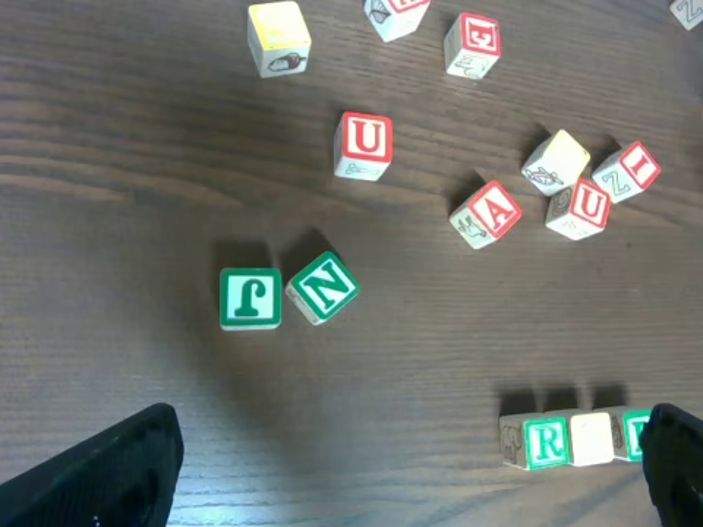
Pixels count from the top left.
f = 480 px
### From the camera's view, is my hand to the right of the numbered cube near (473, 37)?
Nope

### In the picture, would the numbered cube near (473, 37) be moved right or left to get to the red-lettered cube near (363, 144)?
Left

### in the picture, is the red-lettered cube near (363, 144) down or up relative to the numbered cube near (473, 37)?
Down

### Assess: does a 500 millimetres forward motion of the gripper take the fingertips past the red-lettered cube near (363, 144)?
Yep

